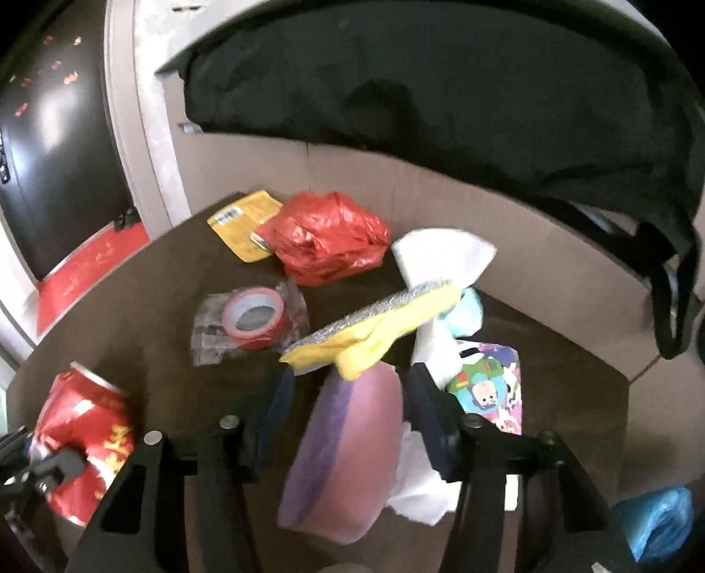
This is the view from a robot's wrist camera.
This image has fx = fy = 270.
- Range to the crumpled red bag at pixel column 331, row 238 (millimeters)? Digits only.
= 204
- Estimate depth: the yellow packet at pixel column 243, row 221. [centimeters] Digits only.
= 31.8
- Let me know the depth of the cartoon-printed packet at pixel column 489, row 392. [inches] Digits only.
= 5.5
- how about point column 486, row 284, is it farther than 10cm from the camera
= yes
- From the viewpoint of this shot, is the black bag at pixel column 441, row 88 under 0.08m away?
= no
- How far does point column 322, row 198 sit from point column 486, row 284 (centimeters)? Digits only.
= 16.7
